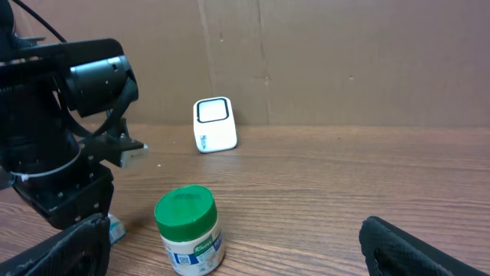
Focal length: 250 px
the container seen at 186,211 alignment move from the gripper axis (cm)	6.0 left, then 10.9 down
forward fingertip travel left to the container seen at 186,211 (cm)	13.3
